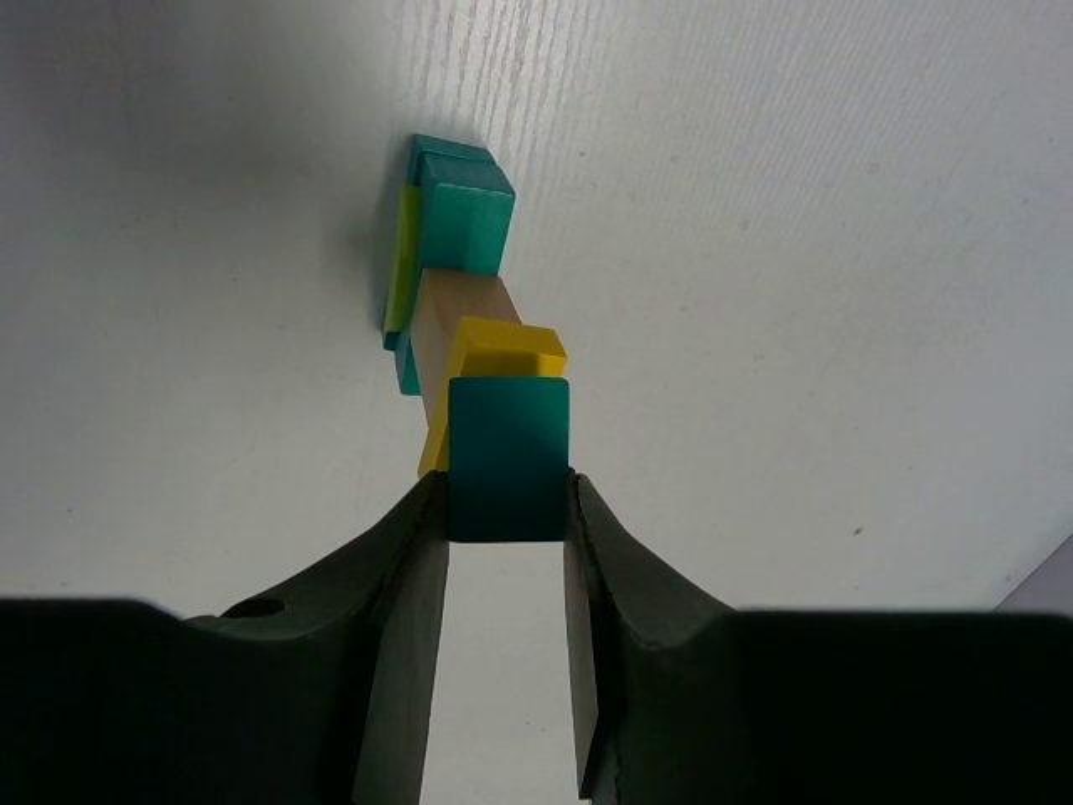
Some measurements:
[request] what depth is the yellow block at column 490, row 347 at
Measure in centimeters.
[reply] The depth is 14.9 cm.
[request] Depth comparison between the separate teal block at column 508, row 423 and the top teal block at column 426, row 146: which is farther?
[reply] It would be the top teal block.
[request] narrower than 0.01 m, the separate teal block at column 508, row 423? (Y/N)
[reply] N.
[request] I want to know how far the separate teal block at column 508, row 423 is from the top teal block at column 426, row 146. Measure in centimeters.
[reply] I'd say 10.6 cm.
